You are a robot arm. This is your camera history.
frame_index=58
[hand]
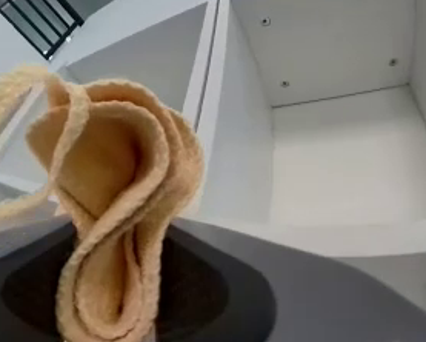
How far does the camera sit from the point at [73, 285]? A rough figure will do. About 9 centimeters.
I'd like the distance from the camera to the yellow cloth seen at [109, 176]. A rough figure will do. About 9 centimeters.
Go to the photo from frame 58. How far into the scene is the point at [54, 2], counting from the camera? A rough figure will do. About 166 centimeters.
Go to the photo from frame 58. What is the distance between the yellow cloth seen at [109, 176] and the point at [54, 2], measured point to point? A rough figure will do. About 288 centimeters.
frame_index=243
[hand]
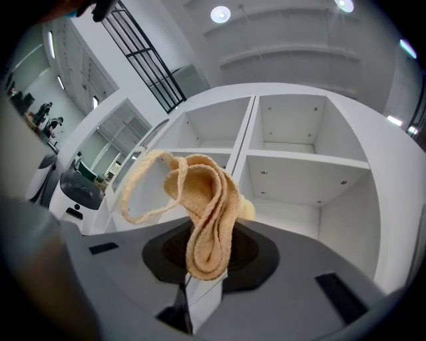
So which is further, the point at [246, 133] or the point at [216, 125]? The point at [216, 125].
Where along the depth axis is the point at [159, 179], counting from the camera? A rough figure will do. About 47 centimeters.
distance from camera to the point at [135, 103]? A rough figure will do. About 127 centimeters.
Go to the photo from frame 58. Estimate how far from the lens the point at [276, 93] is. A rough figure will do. About 43 centimeters.
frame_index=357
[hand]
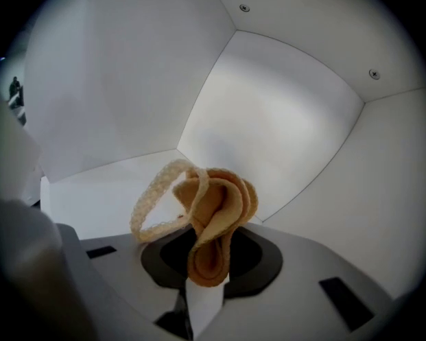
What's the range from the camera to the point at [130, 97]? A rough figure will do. About 9 centimeters.
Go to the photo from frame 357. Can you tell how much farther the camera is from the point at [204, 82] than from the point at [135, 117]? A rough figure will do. About 5 centimeters.
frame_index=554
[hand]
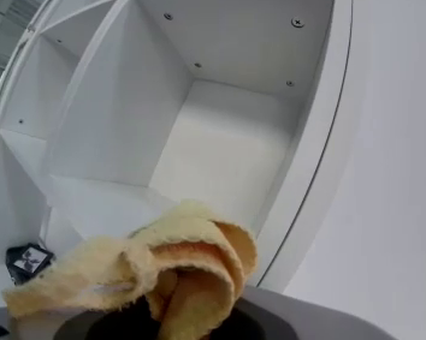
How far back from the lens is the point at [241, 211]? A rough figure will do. About 35 centimeters.
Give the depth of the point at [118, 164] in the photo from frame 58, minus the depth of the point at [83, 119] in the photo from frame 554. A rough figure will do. -12 centimeters.
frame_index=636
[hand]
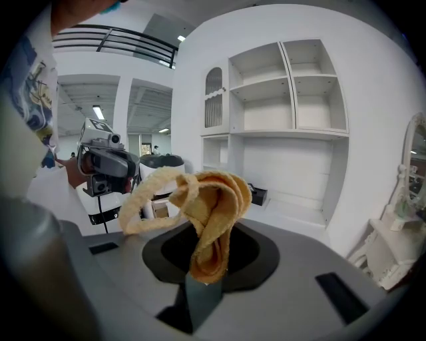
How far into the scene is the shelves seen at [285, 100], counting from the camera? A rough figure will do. About 56 centimeters.
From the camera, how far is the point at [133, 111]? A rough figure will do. About 236 centimeters.
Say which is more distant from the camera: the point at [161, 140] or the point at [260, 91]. The point at [161, 140].
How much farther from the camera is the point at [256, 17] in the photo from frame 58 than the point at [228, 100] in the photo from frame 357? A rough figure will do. 14 centimeters.
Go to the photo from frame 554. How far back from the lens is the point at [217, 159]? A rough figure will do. About 38 centimeters.
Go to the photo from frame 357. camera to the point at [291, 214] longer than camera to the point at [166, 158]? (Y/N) N.
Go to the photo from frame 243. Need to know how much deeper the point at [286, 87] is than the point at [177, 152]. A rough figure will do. About 44 centimeters.
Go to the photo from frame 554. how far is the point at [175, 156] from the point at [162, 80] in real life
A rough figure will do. About 17 centimeters.
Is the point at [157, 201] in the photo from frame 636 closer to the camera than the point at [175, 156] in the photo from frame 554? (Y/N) N.
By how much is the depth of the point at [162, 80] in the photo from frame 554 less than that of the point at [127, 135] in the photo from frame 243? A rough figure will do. 223 centimeters.
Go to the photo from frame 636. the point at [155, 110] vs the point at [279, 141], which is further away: The point at [155, 110].
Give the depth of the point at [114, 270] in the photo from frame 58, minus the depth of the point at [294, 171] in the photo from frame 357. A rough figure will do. -3 centimeters.
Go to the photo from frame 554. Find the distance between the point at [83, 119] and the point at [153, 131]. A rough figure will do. About 16 centimeters.
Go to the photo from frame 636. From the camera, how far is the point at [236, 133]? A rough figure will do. About 65 centimeters.
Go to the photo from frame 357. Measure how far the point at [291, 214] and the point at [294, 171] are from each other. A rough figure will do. About 7 centimeters.
